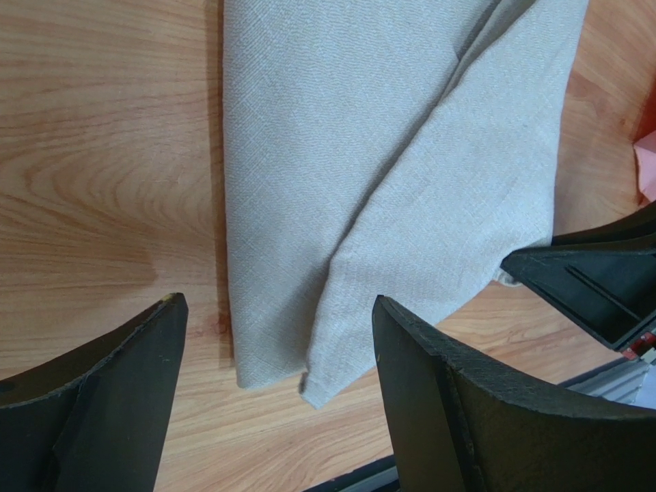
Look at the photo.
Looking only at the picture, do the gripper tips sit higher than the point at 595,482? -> yes
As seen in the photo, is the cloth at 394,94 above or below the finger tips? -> above
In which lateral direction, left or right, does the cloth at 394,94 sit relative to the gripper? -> right
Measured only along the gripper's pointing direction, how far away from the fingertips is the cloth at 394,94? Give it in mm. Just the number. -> 96
